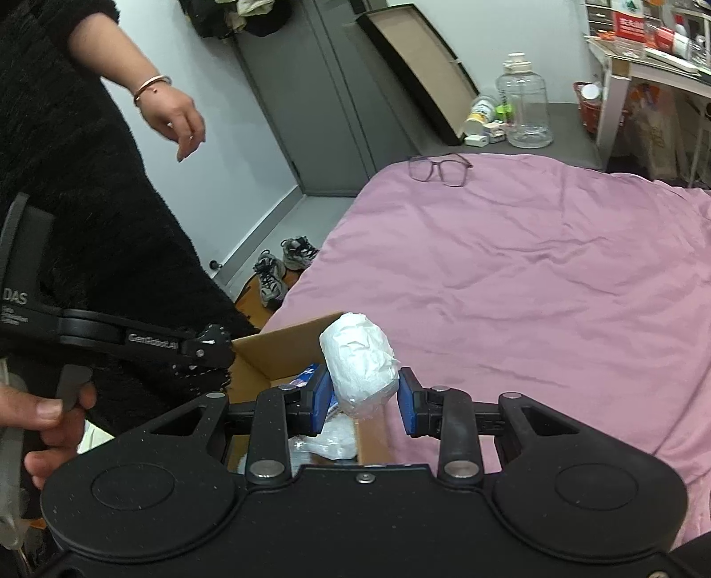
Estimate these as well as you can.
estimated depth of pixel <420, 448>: 31.4 cm
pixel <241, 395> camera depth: 36.0 cm
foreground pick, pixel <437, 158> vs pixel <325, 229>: pixel <437, 158>
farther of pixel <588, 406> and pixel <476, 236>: pixel <476, 236>
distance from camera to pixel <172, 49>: 91.9 cm
